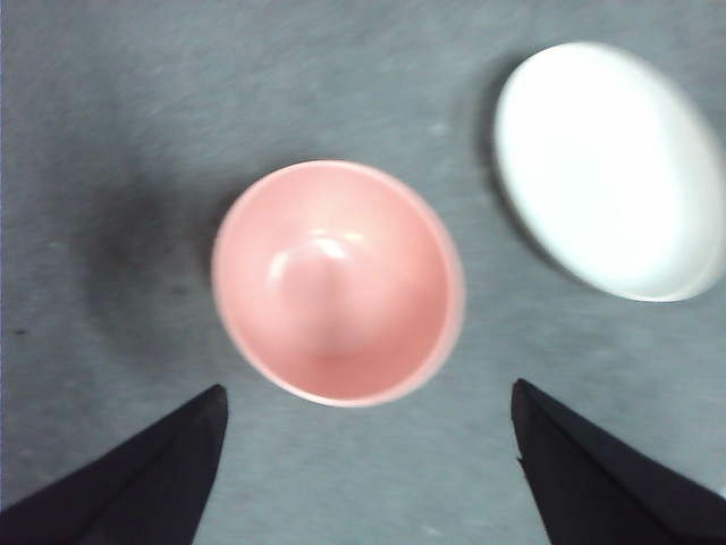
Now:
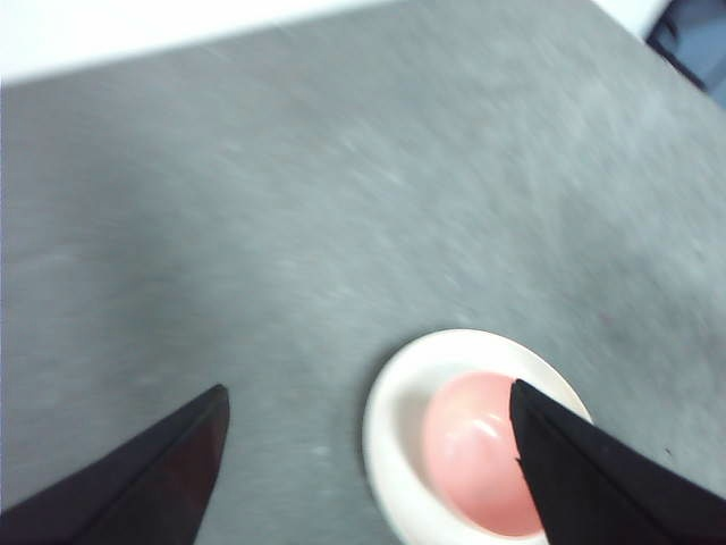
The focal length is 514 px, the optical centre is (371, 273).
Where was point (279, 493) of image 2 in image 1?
[398, 154]
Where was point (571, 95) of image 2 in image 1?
out of view
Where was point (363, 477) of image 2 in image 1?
[485, 167]
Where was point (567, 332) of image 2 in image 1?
[706, 99]
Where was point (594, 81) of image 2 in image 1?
out of view
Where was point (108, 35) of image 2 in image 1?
out of view
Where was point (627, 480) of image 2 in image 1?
on the gripper
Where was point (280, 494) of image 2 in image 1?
[399, 156]
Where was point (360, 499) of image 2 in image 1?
[479, 186]
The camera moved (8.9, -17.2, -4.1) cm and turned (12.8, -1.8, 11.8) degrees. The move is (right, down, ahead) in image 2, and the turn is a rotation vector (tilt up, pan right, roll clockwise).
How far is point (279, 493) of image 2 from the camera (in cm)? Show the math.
Same point in image 1: (398, 154)
Lens distortion: small
With the camera's turn undone = (398, 154) rotated by (-12.8, 1.8, -11.8) degrees = (401, 265)
Shift in y = 265 - 493 = -228 px
Pixels from centre = 265 - 273 = -8 px
Depth = (focal length * move down - pixels from centre * move ahead) / shift = (514 * (-17.2) - (-8) * (-4.1)) / (-228) = (-8840.8 - 32.8) / (-228) = -8873.6 / (-228) = 38.9 cm
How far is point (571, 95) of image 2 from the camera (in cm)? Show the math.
Same point in image 1: out of view, so can't triangulate
Depth ~ 74.3 cm
